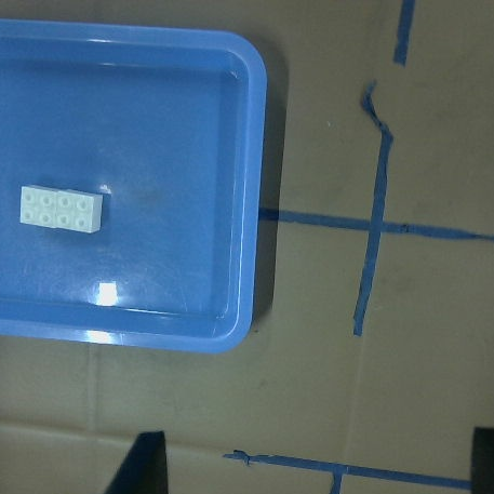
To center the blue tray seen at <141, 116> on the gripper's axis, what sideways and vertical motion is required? left: 13.1 cm / up: 14.9 cm
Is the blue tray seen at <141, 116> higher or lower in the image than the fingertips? higher
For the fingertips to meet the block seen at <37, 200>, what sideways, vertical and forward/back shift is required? left: 22.1 cm / up: 7.8 cm / forward: 28.3 cm
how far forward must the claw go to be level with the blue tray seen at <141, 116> about 28.7 cm
